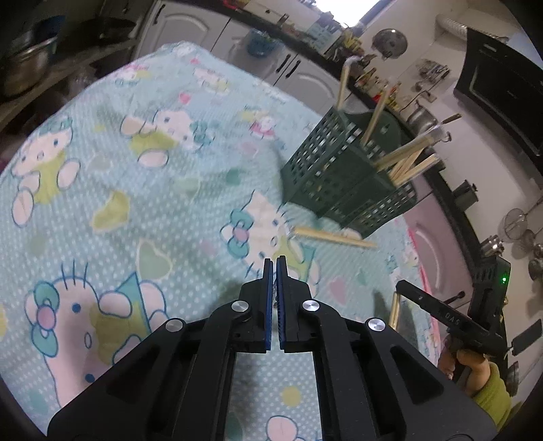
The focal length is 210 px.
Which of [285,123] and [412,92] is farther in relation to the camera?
[412,92]

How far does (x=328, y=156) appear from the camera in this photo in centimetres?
20.3

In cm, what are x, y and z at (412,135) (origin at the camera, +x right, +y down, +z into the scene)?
(64.9, -37.1, 74.4)

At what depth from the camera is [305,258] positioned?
221 millimetres

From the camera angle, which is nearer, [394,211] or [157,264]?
[157,264]

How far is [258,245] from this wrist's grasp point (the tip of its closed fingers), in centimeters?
6.6

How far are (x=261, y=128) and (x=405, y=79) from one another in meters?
1.793

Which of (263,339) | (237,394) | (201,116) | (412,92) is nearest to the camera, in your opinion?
(263,339)

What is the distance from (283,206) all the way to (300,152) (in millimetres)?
75

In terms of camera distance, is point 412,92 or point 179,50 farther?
point 412,92

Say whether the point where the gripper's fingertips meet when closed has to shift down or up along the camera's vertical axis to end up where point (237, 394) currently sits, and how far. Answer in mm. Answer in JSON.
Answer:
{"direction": "down", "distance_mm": 91}

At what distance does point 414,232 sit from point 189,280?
2.326 ft

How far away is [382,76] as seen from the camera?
1.291 meters

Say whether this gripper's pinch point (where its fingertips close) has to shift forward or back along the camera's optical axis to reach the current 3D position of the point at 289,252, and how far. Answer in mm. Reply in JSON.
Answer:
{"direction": "forward", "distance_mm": 83}

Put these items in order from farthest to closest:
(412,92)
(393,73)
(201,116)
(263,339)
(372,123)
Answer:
(393,73)
(412,92)
(201,116)
(372,123)
(263,339)

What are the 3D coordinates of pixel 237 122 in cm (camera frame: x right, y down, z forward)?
(-5.3, -14.7, 30.2)

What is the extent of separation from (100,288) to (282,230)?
0.183 metres

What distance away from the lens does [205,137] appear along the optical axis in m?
0.239

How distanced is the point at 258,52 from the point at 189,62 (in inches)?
24.27

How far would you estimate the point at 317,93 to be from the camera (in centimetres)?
104.7

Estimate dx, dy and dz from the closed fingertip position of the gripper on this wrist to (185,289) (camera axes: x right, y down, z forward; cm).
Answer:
(-6.1, 1.8, 0.4)

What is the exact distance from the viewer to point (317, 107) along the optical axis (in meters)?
1.127

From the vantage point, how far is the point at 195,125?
0.241 meters

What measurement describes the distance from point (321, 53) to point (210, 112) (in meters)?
1.530

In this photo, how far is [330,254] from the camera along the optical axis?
24.9cm

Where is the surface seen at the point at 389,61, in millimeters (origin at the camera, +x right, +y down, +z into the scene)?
(1005, -1313, 1200)

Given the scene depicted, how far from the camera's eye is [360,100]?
0.970 m
